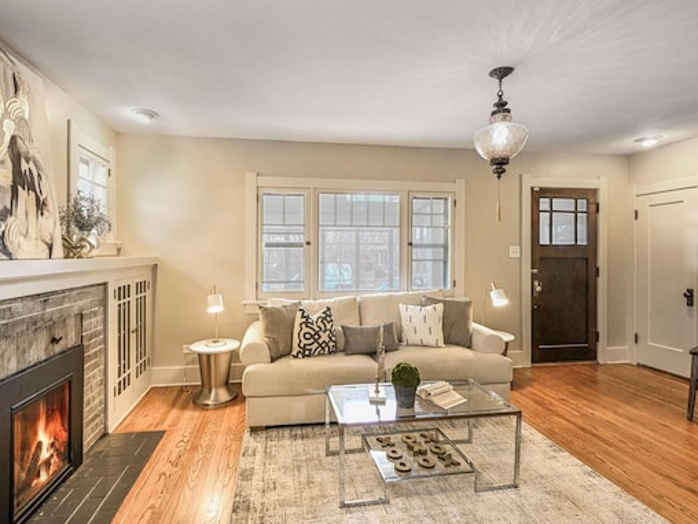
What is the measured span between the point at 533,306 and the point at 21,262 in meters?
4.67

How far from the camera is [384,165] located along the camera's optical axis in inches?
164

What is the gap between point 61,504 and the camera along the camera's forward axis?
6.33ft

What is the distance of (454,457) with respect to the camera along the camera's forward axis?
2.39m

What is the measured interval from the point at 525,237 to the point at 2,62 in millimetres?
4720

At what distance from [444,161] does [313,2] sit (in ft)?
9.38

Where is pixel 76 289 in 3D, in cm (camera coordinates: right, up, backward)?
(-173, -17, -228)

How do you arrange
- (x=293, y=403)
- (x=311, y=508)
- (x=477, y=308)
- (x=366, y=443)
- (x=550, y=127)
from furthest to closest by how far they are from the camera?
(x=477, y=308) → (x=550, y=127) → (x=293, y=403) → (x=366, y=443) → (x=311, y=508)

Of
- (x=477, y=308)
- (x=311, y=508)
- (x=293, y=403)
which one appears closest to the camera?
(x=311, y=508)

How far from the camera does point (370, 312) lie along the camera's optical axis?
368 cm

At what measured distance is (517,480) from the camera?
2.19 metres

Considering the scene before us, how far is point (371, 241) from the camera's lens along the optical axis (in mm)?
4118

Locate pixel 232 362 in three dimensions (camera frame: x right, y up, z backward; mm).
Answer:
(-1217, -1038, -3847)

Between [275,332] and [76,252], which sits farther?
[275,332]

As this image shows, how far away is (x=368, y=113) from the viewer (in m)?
3.19

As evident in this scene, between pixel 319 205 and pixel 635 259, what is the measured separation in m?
3.80

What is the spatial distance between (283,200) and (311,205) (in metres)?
0.29

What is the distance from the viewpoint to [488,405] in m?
2.32

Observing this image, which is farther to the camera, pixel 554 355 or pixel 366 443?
pixel 554 355

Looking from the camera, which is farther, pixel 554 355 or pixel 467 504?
pixel 554 355

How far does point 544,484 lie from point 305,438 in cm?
151

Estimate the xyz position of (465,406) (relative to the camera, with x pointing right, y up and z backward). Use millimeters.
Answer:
(680, -857, -2298)

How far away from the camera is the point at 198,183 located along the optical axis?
3754 millimetres
